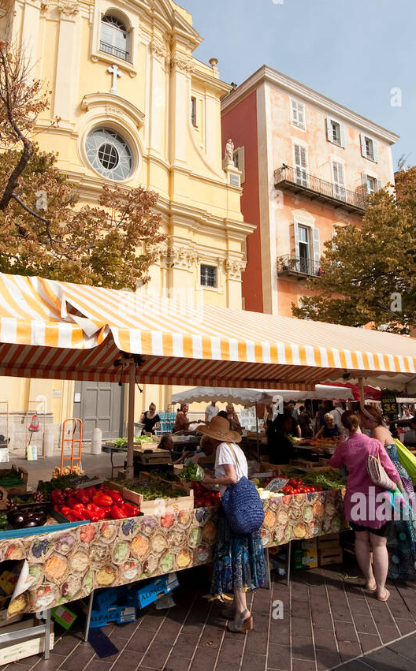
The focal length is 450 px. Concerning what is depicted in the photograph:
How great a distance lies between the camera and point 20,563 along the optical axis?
12.2ft

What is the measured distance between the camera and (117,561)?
4028 mm

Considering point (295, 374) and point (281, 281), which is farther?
point (281, 281)

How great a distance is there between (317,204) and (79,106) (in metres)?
15.2

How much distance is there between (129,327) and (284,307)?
2181cm

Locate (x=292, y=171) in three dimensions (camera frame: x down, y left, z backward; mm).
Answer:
(-9367, -4741, -26785)

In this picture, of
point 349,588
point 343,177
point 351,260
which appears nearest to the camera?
point 349,588

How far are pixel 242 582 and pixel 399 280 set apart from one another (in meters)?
16.1

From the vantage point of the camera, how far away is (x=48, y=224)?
26.1 ft

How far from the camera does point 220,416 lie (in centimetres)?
496

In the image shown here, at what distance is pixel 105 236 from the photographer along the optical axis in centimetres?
1014

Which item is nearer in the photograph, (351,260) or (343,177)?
(351,260)

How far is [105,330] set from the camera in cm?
410

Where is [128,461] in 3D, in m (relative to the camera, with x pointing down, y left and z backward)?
(1.57, 1.00, -5.56)

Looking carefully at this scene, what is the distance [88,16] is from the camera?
2012cm

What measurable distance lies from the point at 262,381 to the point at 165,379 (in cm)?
244

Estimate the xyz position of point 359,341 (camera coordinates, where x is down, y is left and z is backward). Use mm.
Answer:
(97, -2446, -7741)

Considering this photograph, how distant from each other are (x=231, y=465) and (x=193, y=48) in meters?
25.9

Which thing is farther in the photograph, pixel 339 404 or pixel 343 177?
pixel 343 177

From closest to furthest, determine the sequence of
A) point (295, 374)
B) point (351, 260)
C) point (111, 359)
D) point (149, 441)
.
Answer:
point (111, 359) < point (295, 374) < point (149, 441) < point (351, 260)

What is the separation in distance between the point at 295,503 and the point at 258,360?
1.80m

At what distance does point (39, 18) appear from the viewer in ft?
61.6

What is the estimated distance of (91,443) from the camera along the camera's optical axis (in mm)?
17744
